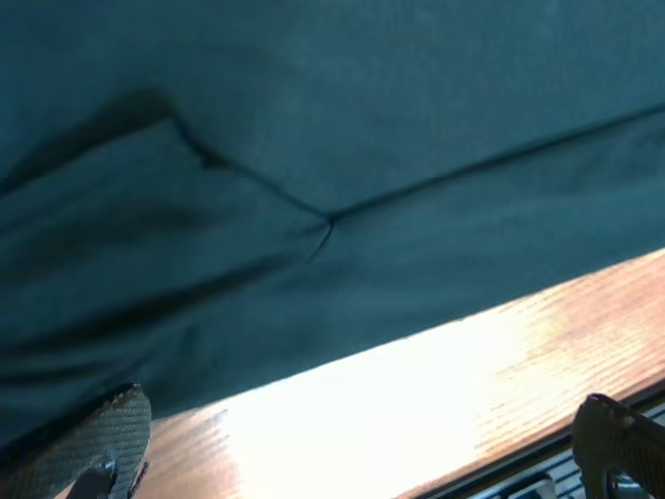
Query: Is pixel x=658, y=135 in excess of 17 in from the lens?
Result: nope
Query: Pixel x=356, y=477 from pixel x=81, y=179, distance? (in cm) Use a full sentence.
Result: Pixel x=356, y=477 and pixel x=81, y=179 sit about 25.5 cm from each other.
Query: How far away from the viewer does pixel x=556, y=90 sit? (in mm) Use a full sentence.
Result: In this image, the depth of pixel x=556, y=90 is roughly 242 mm.
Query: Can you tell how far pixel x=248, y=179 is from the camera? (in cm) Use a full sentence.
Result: In camera coordinates, pixel x=248, y=179 has a depth of 22.2 cm.
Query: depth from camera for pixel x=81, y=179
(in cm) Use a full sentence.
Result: Relative to the camera, pixel x=81, y=179 sits at a depth of 20.5 cm.
